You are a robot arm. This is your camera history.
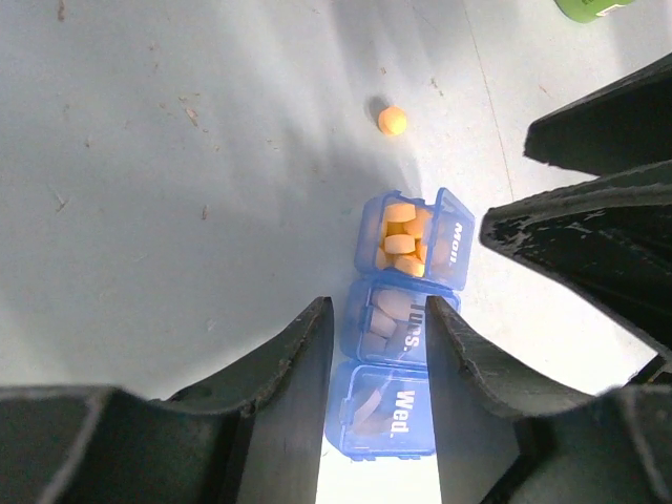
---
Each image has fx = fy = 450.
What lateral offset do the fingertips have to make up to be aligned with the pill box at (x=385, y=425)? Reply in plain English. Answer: Close to 0.3cm right.
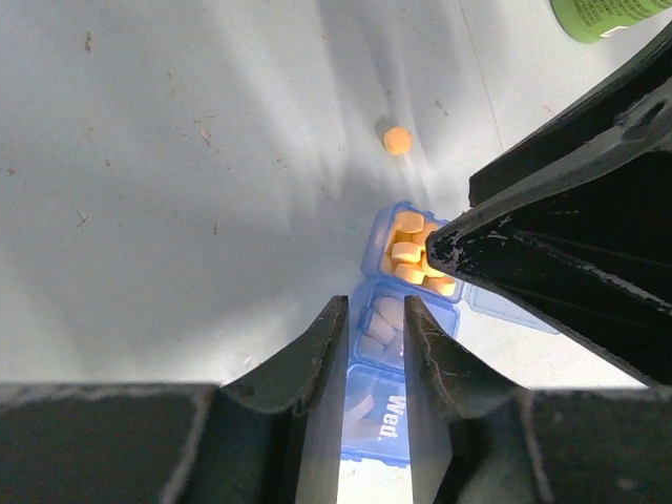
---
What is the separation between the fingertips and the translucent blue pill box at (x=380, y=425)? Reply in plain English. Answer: 3.9cm from the fingertips.
